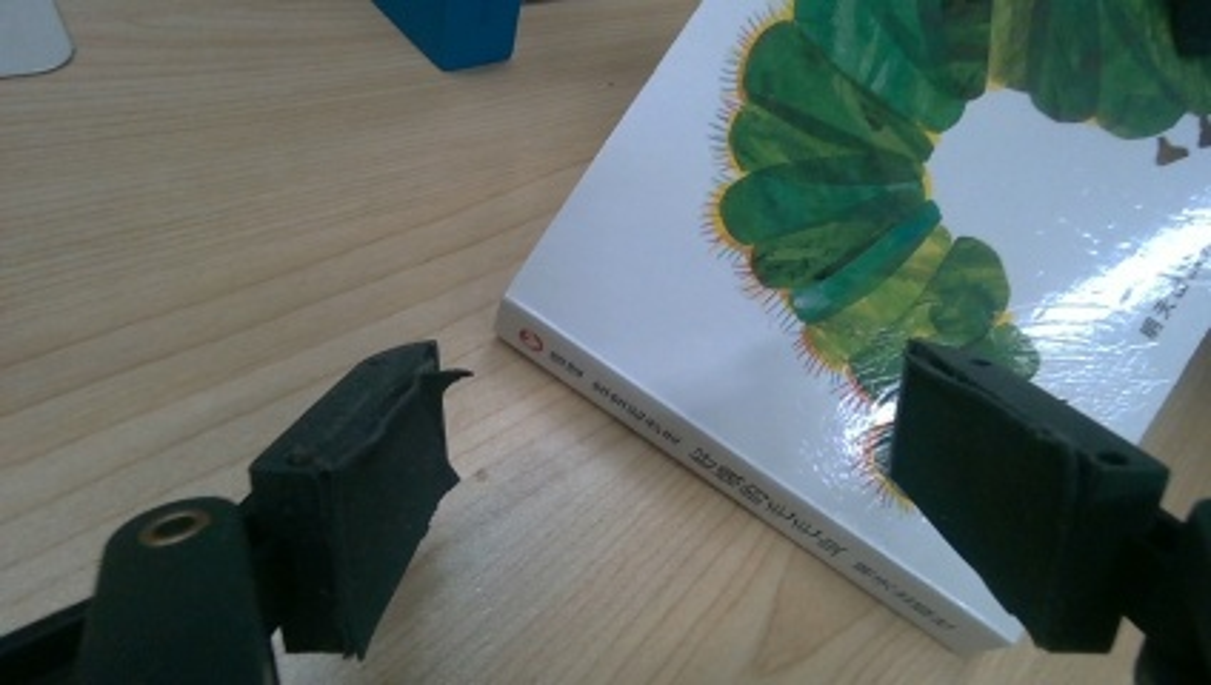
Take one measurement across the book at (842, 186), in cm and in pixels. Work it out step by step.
Physical size ~ 13.6 cm
Opposite edges: (660, 65), (1164, 401)
Size in pixels = sqrt((1164 - 660)**2 + (401 - 65)**2) = 606 px
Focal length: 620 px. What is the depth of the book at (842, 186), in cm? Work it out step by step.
Distance = focal length * physical size / size in pixels = 620 * 13.6 / 606 = 13.9 cm
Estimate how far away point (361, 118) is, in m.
0.178
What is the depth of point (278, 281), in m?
0.142
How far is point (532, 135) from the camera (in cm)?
19.5
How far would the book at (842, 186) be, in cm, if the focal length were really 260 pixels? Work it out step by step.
Distance = focal length * physical size / size in pixels = 260 * 13.6 / 606 = 5.8 cm
